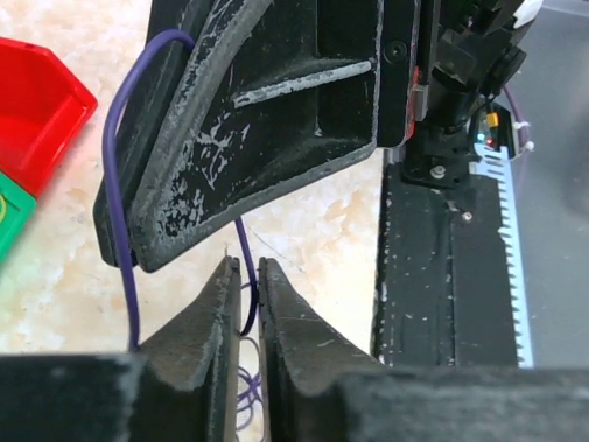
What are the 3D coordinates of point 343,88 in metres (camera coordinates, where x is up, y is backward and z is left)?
(0.035, -0.133, -0.013)

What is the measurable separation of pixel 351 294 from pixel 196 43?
0.368 meters

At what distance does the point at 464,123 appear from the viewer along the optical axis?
0.526 m

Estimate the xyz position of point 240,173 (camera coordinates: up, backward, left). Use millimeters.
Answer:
(11, -111, 12)

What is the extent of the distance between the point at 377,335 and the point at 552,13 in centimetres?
55.5

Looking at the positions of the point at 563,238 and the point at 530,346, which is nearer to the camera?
the point at 530,346

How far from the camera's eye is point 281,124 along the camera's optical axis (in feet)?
0.406

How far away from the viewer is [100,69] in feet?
1.719

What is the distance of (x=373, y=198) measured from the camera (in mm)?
500

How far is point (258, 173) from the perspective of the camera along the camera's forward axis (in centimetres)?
11.8

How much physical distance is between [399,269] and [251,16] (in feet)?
1.280

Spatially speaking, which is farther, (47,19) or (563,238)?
(47,19)

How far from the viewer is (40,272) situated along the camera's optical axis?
39.8cm

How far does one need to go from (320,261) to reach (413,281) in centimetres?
8.4

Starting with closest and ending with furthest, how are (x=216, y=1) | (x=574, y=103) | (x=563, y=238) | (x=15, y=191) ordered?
(x=216, y=1), (x=15, y=191), (x=563, y=238), (x=574, y=103)

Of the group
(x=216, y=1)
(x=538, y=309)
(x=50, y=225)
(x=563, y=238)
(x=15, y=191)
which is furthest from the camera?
(x=563, y=238)

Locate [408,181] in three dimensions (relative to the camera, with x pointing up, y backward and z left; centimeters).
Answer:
(4.0, -51.2, -11.2)

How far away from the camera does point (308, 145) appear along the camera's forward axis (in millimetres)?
135

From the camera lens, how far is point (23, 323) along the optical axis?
1.231 ft

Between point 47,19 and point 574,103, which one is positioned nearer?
point 47,19

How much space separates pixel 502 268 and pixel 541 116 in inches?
8.89

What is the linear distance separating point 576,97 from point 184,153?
0.660 m

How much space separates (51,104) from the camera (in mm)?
456
